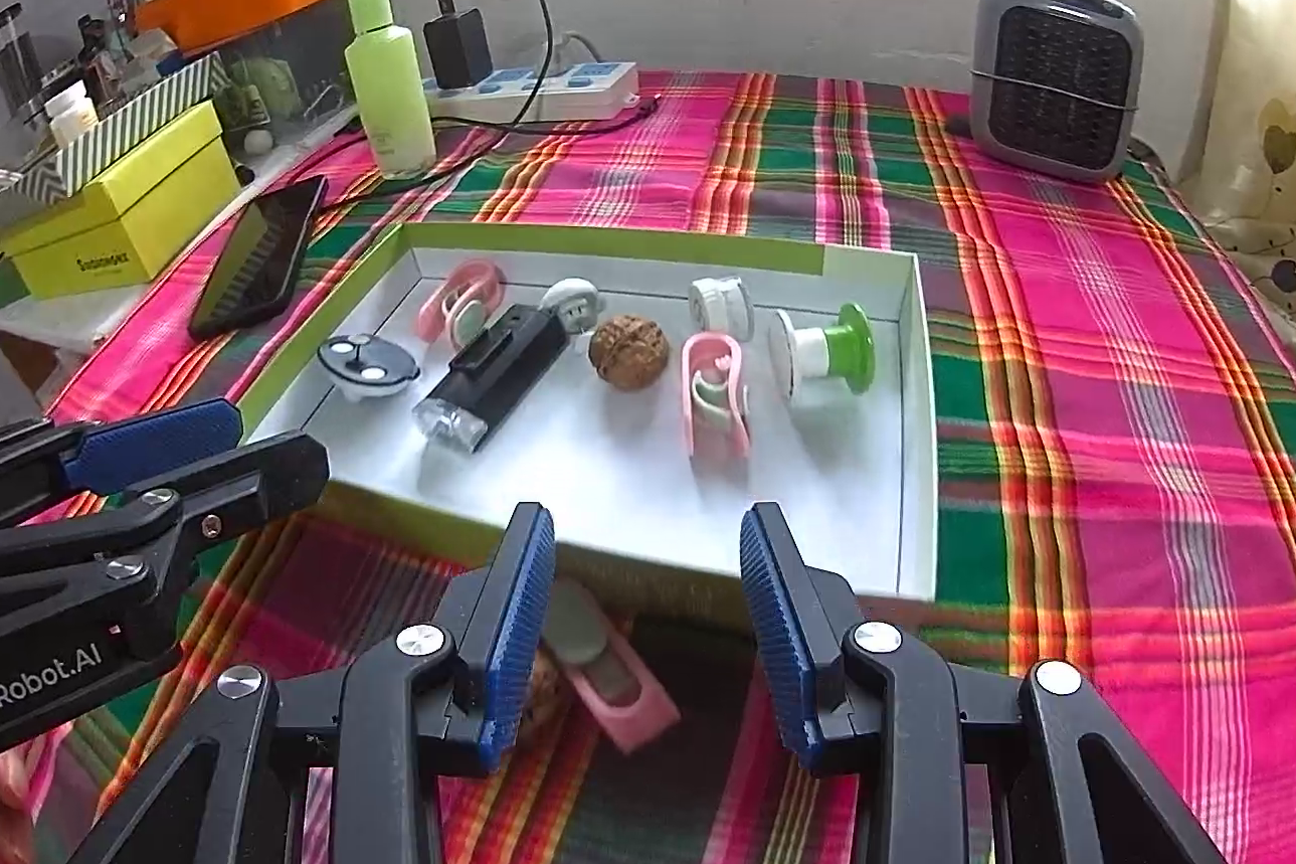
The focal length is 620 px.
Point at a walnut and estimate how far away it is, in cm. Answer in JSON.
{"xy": [625, 347], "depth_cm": 22.4}
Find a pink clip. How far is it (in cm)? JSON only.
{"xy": [464, 306], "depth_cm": 26.2}
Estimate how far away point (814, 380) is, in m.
0.23
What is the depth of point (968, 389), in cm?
22.1
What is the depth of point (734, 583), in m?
0.14
